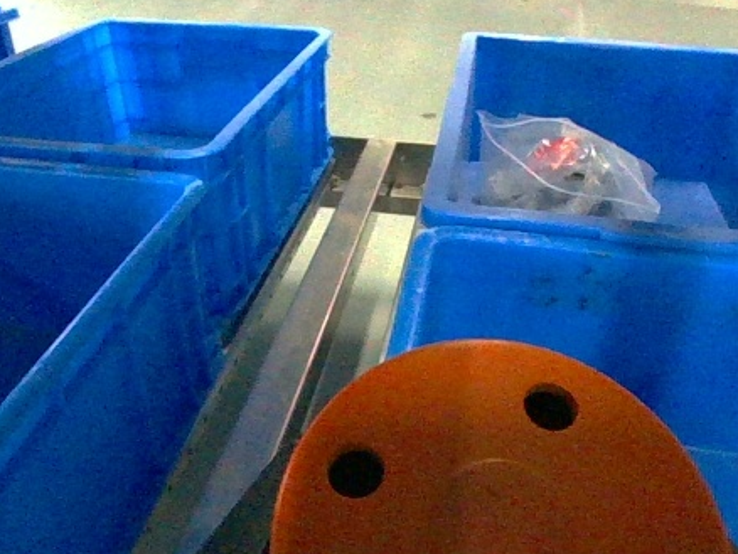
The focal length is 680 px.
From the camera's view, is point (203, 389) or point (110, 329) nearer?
point (110, 329)

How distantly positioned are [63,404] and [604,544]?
0.308 m

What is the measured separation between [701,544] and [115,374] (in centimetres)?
35.5

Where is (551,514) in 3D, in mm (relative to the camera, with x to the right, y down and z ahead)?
(18, 23, 64)

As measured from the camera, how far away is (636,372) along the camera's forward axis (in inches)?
17.34

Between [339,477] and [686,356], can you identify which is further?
[686,356]

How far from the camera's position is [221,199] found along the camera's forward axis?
538 millimetres

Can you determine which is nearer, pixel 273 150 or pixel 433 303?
pixel 433 303

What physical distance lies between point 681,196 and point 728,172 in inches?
2.21

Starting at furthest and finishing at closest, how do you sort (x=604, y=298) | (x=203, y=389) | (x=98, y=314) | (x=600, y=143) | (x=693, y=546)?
(x=600, y=143) → (x=203, y=389) → (x=604, y=298) → (x=98, y=314) → (x=693, y=546)

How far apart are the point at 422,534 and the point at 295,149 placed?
0.714 m

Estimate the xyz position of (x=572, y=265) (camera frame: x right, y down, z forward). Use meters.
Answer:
(0.123, -0.007, 0.409)

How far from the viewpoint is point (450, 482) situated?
65mm

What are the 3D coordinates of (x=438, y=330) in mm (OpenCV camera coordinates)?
(45, 35, 440)

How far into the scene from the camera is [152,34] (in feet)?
2.903

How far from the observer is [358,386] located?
0.072 meters

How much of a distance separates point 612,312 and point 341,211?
1.262ft

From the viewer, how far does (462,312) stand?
1.421ft

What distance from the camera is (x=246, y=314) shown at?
61.9 cm

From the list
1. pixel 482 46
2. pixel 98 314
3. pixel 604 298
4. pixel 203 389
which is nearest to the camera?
pixel 98 314

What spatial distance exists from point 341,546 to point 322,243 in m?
0.627

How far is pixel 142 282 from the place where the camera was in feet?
1.294

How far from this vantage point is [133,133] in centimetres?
96.0
